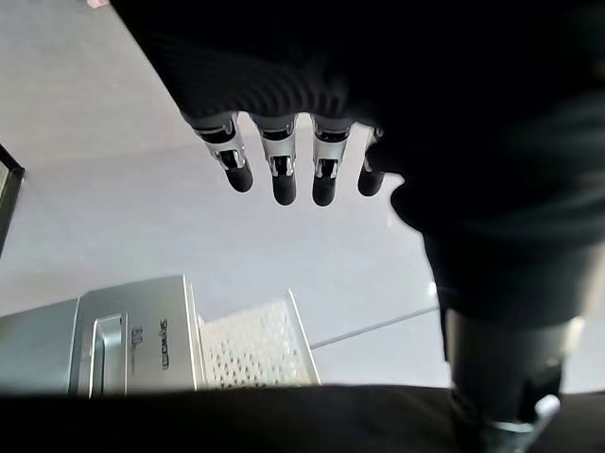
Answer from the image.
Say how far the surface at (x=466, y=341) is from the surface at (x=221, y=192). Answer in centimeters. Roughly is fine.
116 centimetres.
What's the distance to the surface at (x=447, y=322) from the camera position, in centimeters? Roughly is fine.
7 centimetres.
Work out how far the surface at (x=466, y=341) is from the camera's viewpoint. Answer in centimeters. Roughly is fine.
6 centimetres.
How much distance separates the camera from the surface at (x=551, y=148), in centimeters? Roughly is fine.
5 centimetres.
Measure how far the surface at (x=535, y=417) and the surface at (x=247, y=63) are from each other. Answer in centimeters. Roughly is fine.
10 centimetres.
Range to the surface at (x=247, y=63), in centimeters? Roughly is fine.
6 centimetres.
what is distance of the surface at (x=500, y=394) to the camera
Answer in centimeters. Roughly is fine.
7 centimetres.
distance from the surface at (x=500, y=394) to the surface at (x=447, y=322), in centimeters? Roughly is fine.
2 centimetres.
